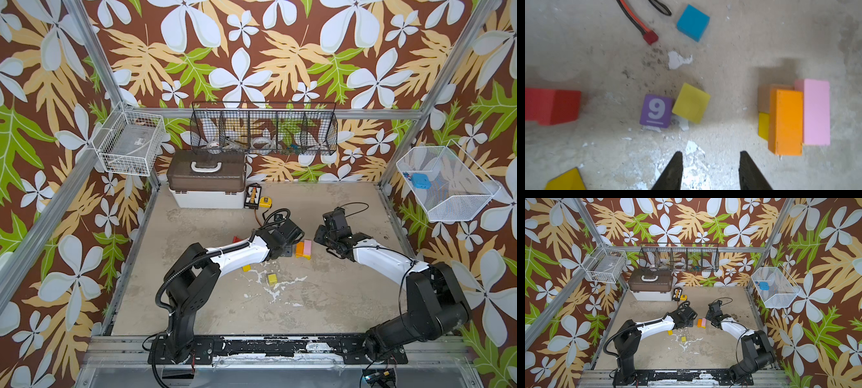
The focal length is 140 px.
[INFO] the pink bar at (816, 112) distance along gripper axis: 5.0 cm.
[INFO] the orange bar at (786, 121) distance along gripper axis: 4.3 cm.
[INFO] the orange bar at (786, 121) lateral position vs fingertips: Right 7.5 cm.
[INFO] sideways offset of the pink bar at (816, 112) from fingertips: Right 10.8 cm.
